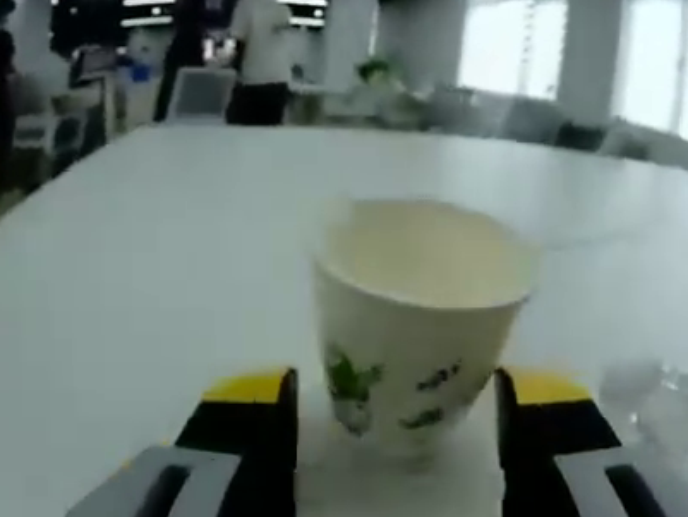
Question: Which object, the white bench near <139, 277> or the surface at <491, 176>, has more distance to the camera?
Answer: surface at <491, 176>

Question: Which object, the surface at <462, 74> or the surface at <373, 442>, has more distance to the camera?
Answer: surface at <462, 74>

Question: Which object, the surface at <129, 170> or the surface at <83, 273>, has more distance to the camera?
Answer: surface at <129, 170>

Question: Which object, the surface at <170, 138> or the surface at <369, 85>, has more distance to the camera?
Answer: surface at <369, 85>

